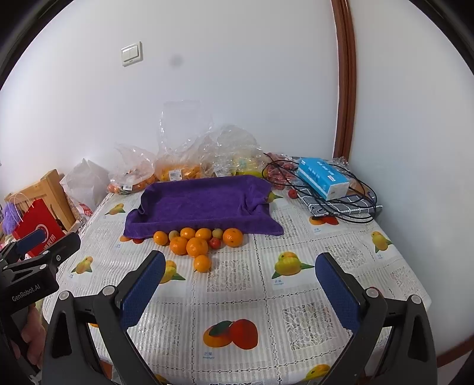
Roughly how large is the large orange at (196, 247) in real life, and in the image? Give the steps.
True size ≈ 3.6 cm
Edge pixels: (194, 237), (199, 255)
Apparent size = √((199 - 194)² + (255 - 237)²) = 19 px
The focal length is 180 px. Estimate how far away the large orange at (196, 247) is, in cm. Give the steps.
Depth = focal length × true size / apparent size = 180 × 3.6 / 19 = 34.1 cm
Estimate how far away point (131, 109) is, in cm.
55.6
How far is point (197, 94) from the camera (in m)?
0.561
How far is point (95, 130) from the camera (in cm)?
57.5
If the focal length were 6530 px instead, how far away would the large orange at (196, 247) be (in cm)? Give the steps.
Depth = focal length × true size / apparent size = 6530 × 3.6 / 19 = 1237.3 cm
